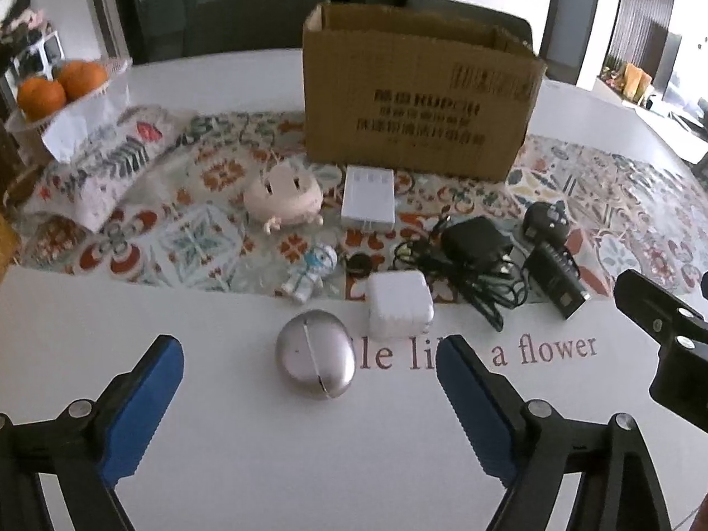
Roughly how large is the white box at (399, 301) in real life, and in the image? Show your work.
Physical size ≈ 4.8 cm
Opposite edges: (397, 271), (403, 337)
Apparent size = √((403 − 397)² + (337 − 271)²) = 66 px
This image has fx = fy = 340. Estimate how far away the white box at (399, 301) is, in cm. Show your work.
Distance from the camera = focal length × physical size ÷ apparent size = 340 × 4.8 ÷ 66 = 24.7 cm
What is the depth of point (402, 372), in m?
0.226
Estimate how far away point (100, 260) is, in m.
0.301
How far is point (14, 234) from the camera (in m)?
0.312
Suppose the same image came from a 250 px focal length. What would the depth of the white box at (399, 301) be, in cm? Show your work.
Distance from the camera = focal length × physical size ÷ apparent size = 250 × 4.8 ÷ 66 = 18.2 cm
